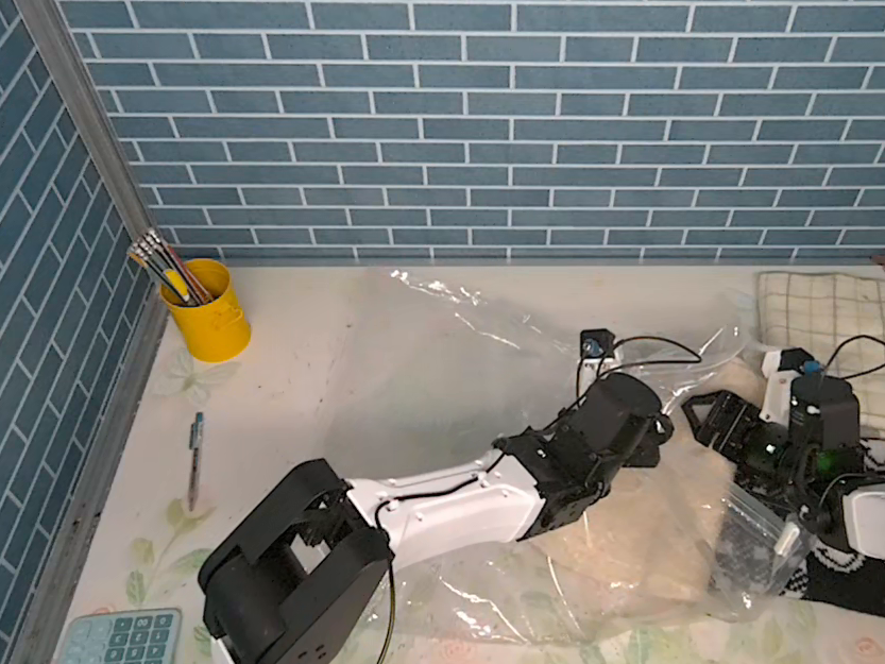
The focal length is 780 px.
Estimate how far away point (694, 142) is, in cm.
109.3
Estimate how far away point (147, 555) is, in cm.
92.8
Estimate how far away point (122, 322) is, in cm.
116.6
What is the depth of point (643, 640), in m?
0.865
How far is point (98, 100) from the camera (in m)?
1.032
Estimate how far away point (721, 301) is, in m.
1.187
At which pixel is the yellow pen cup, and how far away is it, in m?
(216, 328), 1.053 m
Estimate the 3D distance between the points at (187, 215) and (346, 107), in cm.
33.3
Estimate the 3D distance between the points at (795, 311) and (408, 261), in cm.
60.0
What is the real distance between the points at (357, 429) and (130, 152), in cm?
51.2
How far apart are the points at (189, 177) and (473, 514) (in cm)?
79.3
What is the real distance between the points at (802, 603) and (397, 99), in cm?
79.8
